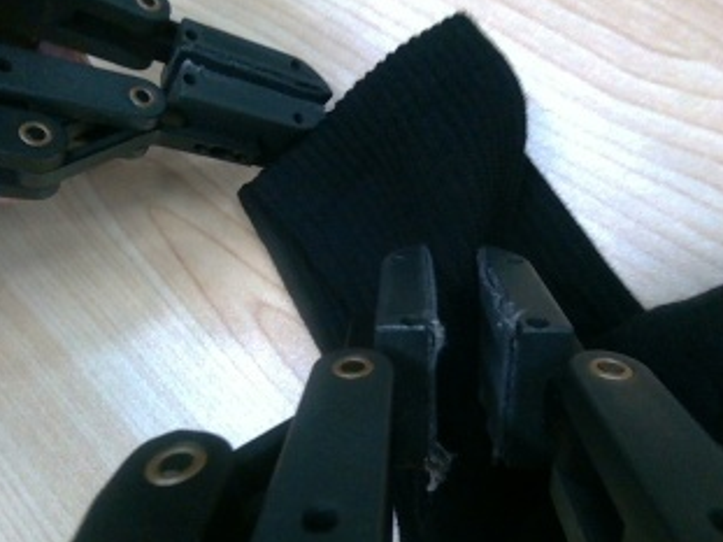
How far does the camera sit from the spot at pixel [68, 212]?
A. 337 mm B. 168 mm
B
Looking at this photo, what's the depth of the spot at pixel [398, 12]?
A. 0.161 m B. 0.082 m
A
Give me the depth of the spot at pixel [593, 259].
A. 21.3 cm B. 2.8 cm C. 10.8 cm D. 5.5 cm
C
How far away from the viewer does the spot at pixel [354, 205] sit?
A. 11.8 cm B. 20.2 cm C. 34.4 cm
A
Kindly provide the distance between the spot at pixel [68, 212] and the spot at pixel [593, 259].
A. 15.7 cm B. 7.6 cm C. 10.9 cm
A
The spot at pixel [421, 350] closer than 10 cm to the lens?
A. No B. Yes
B
